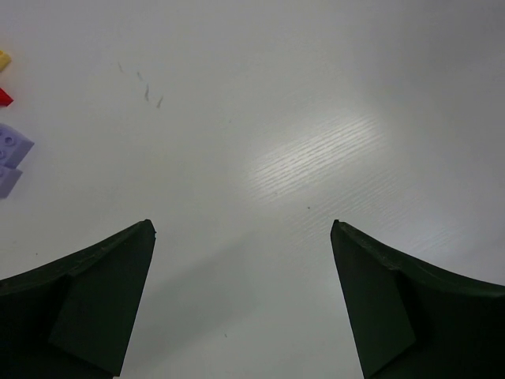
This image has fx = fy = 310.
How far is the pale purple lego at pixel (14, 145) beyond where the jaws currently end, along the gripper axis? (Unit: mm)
About 147 millimetres
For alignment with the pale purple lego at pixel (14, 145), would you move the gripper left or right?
Left
